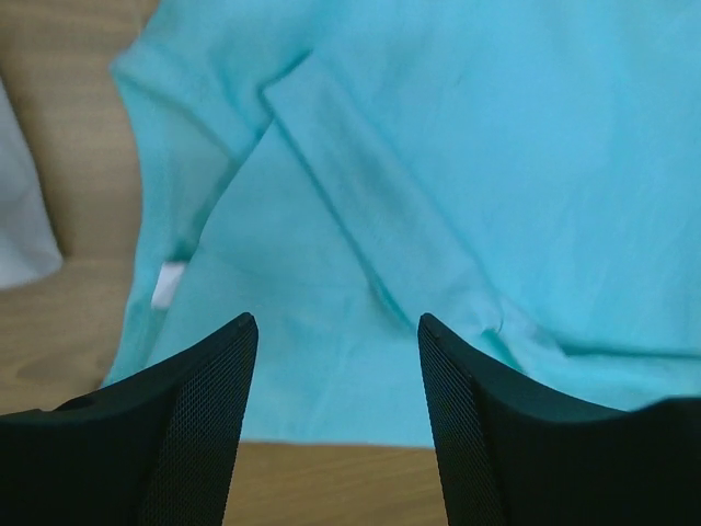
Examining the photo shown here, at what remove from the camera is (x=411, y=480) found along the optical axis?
301 mm

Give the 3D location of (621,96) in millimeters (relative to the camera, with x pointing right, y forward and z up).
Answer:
(152, 241, 97)

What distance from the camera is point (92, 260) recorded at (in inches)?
7.85

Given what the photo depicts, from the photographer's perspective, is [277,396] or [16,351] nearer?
[16,351]

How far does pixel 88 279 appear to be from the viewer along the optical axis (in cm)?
20.2

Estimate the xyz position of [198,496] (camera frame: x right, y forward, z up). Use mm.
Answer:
(-34, 92, -50)

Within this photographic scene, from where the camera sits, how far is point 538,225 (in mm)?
256

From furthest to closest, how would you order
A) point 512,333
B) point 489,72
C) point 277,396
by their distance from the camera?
point 512,333
point 277,396
point 489,72

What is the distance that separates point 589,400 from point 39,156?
370mm

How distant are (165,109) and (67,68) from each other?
0.04 metres

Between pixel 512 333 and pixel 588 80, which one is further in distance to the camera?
pixel 512 333

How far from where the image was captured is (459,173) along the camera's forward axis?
23.1 centimetres

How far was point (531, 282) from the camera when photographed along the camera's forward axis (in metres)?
0.27

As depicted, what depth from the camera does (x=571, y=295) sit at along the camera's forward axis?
0.28 metres

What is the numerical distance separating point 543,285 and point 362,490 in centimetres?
18.3

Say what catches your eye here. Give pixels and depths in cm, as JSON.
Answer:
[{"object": "shirt", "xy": [493, 164], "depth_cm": 23.5}]

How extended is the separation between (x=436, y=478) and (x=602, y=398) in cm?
14.0

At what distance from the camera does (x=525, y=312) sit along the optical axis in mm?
276
